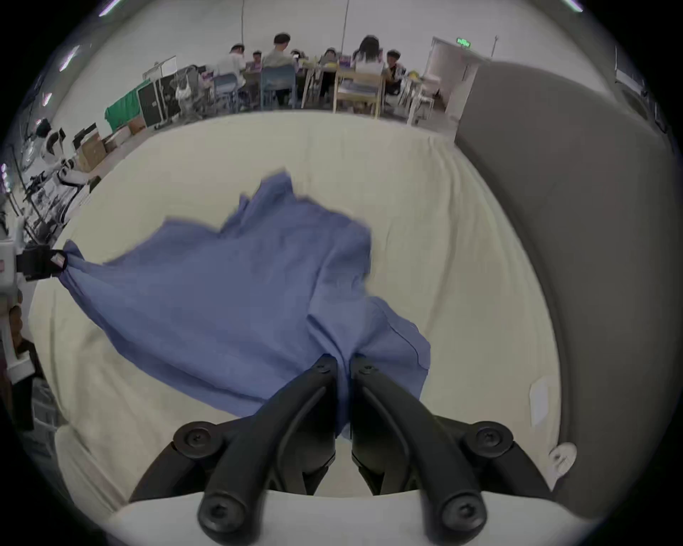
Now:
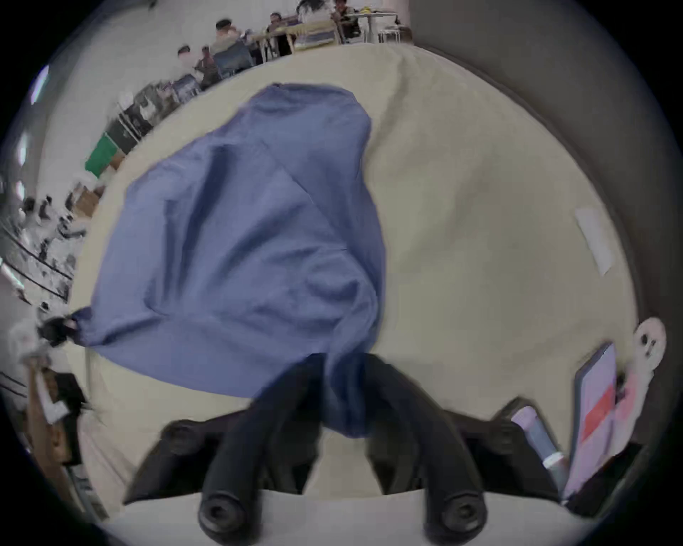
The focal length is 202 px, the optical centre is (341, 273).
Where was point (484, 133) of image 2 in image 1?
[498, 316]
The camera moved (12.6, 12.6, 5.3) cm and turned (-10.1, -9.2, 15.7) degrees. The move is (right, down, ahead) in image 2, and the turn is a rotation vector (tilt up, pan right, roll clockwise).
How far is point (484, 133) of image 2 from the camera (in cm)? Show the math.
Match in image 1: (498, 316)
Lens distortion: too large to triangulate
Depth by eye ≈ 17.2 cm
